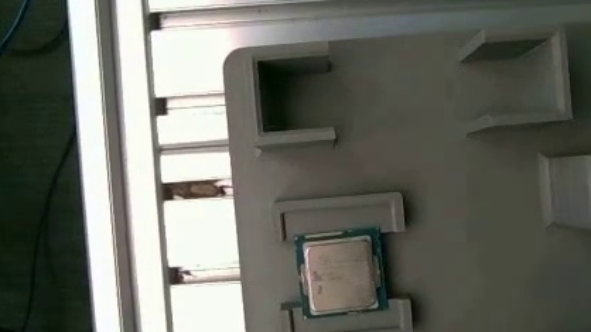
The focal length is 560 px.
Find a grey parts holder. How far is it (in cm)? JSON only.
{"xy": [521, 67], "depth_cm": 25.4}
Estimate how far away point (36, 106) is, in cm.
109.5
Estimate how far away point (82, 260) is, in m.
1.104
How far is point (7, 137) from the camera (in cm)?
109.7
